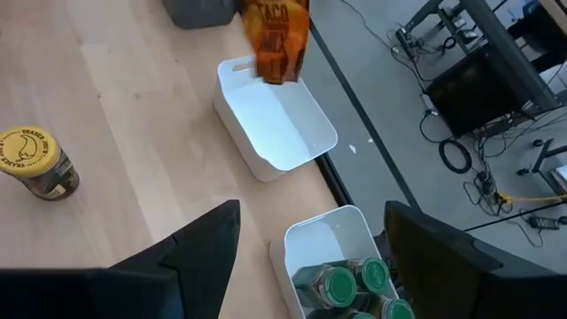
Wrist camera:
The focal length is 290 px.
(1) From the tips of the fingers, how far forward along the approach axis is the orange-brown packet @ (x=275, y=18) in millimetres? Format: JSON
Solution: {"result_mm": 232}
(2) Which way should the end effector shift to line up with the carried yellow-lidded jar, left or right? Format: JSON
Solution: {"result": "left"}
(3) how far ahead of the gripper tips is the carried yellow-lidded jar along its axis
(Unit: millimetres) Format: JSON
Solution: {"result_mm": 153}
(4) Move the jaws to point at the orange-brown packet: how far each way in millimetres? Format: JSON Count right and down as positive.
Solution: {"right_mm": -21, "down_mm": -90}
